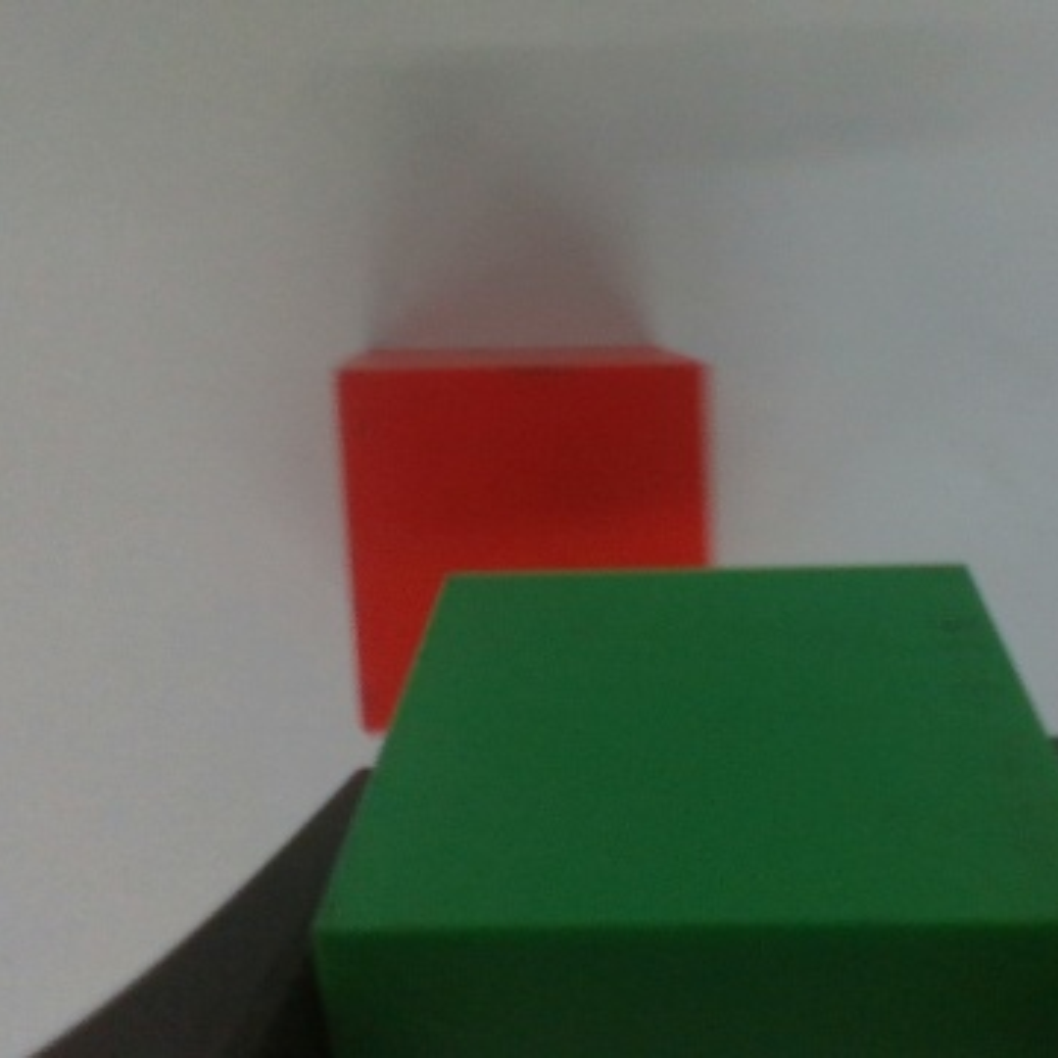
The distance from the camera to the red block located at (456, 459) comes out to 0.179 meters.
